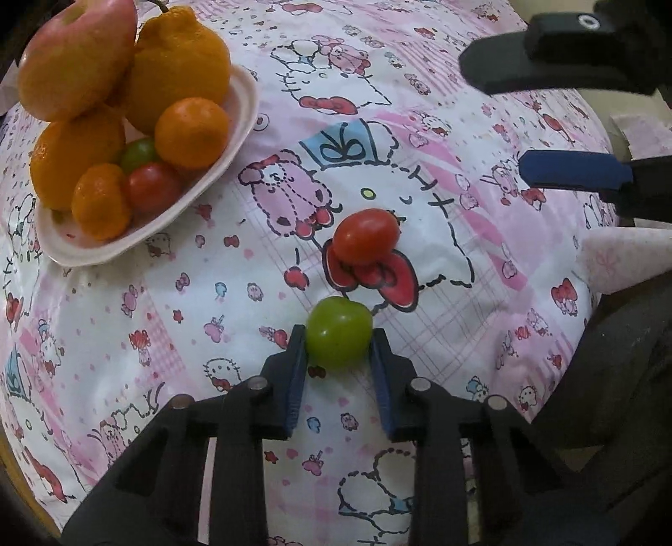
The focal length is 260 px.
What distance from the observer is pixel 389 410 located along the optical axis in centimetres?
7.1

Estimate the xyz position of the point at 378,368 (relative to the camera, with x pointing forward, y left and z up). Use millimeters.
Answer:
(94, -16, -39)

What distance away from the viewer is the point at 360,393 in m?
0.118

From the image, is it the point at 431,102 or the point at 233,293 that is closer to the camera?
the point at 233,293

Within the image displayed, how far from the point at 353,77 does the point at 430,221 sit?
0.155m

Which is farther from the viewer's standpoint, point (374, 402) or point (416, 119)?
point (416, 119)

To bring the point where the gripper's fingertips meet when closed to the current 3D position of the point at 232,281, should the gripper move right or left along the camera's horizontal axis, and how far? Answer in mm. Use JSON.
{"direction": "left", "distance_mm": 55}

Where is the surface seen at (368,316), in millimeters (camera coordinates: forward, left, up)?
(117, -14, -22)

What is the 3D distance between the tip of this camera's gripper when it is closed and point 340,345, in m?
0.023

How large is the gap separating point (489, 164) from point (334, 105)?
13.5 centimetres

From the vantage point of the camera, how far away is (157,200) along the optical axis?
0.112 meters

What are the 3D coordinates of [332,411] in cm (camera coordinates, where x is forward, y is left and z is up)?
(11.3, 0.3, -7.0)

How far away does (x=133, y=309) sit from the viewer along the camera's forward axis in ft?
0.361

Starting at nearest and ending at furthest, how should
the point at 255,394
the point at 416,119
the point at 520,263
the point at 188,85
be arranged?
the point at 255,394, the point at 188,85, the point at 520,263, the point at 416,119

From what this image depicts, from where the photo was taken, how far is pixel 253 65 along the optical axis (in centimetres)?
17.5

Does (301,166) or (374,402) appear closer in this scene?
(374,402)

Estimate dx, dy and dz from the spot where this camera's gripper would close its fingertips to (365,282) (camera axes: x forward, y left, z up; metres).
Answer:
(0.009, -0.015, 0.027)

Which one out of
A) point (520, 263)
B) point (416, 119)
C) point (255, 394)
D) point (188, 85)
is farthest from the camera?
point (416, 119)

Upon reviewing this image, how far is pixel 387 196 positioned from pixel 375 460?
0.153 metres

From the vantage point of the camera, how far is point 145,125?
111 millimetres

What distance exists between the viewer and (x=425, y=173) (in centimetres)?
16.2

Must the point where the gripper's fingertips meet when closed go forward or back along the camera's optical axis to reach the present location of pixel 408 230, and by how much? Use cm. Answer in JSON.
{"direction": "forward", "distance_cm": 2.0}

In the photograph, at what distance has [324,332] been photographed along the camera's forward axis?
0.109 m

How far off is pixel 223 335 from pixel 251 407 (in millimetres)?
59

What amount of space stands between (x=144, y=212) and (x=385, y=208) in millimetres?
142

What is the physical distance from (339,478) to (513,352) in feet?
0.431

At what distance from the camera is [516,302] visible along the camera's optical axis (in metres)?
0.148
